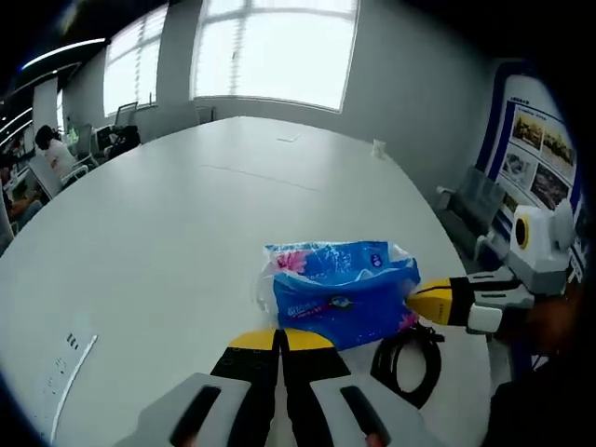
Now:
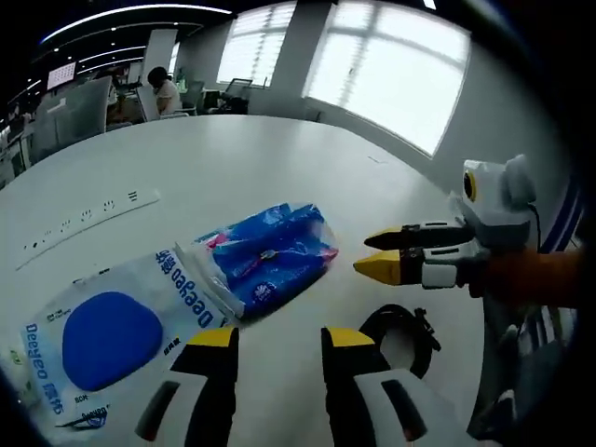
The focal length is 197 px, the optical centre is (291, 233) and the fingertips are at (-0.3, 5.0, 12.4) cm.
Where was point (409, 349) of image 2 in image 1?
[420, 364]
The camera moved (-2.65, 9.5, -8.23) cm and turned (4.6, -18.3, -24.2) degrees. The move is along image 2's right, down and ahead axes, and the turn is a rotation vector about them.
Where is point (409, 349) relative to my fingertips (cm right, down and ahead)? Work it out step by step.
In image 1: (420, 364)
Lens distortion: too large to triangulate
Depth ≈ 15.6 cm
Right of the camera ≈ 12.7 cm
Down from the camera ≈ 12.5 cm
From the fingertips = (right, down, depth) − fingertips = (12.7, 12.5, 15.6) − (-0.3, 5.0, 12.4) = (13.0, 7.5, 3.2) cm
Between the fingers? no
